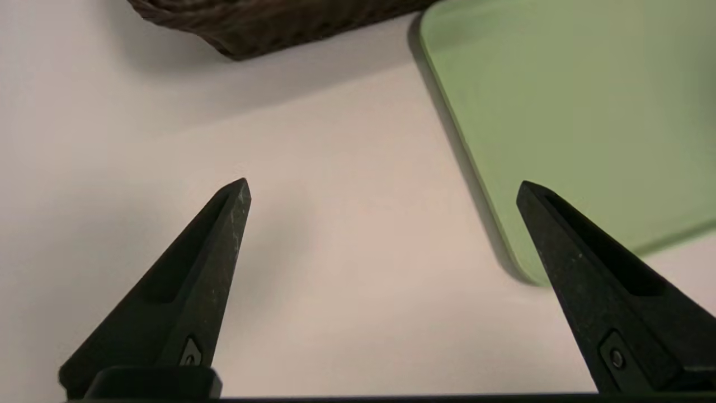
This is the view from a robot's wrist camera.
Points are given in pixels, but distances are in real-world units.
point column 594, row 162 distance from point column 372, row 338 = 23.9 centimetres
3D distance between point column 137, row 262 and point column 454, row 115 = 28.1 centimetres
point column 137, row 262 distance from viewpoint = 27.7 centimetres
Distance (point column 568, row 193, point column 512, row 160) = 5.3 centimetres
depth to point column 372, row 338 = 27.0 centimetres
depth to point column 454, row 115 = 30.6 centimetres
